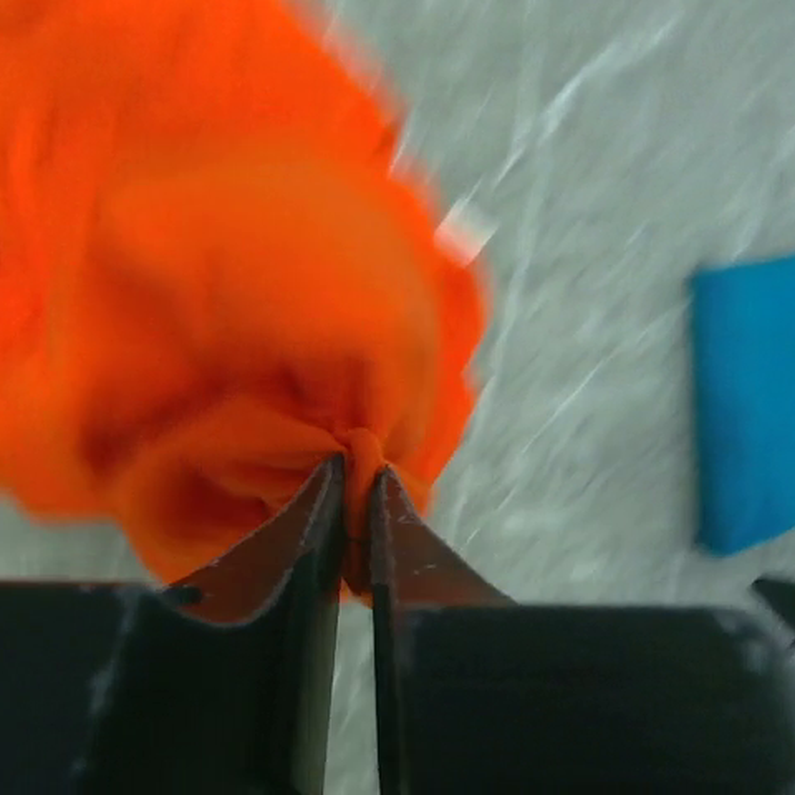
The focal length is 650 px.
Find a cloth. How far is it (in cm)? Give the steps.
Pixel: (772, 322)
Edges: (775, 260), (775, 535)
Span in the image = 535 - 260 = 275 px
Actual span ≈ 21.9 cm
Distance = focal length * actual span / span in the image = 650 * 21.9 / 275 = 51.8 cm
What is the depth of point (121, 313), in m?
0.234
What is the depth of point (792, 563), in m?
0.576
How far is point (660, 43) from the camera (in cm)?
46.1
